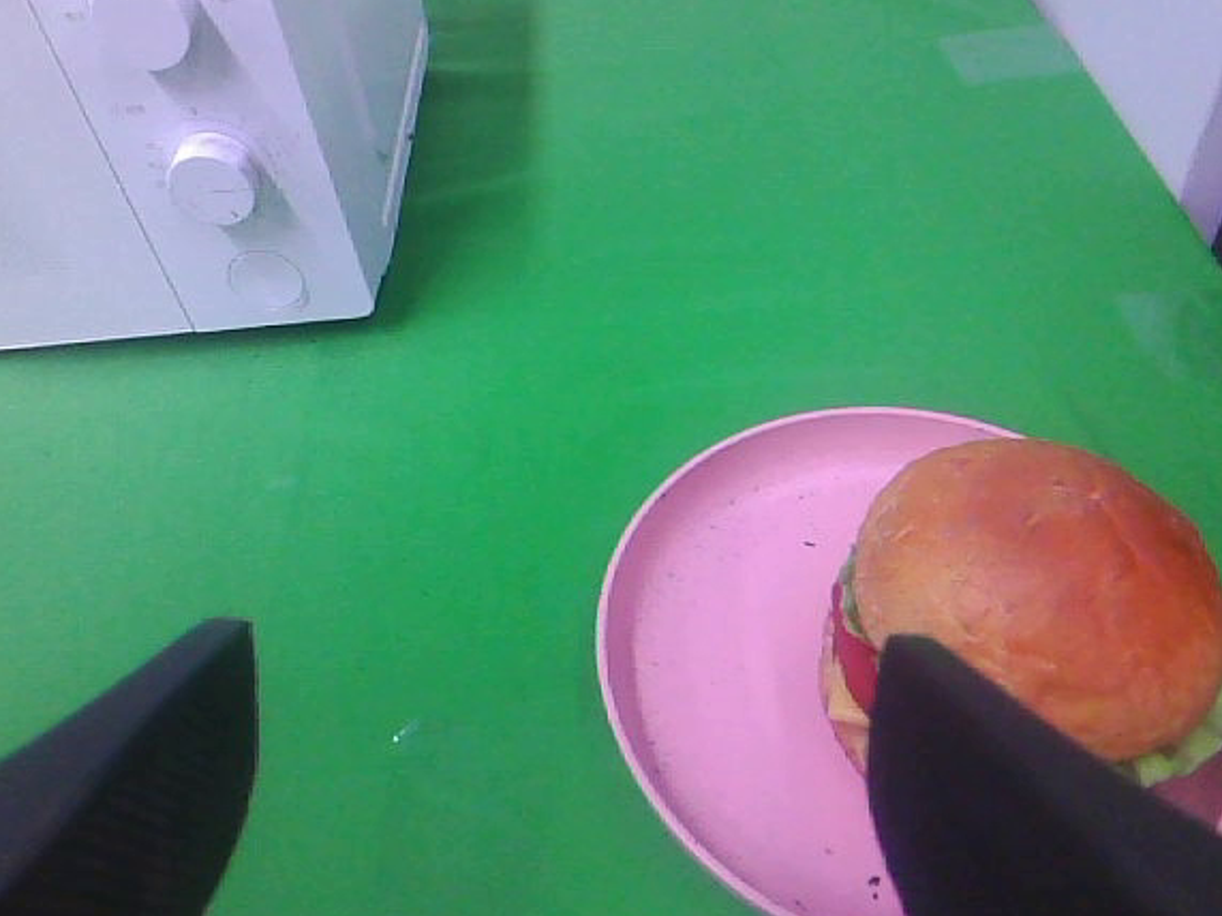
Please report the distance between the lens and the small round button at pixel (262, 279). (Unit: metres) 0.506 metres
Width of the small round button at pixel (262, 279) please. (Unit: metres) 0.035 metres
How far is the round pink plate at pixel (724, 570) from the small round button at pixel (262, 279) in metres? 0.258 metres
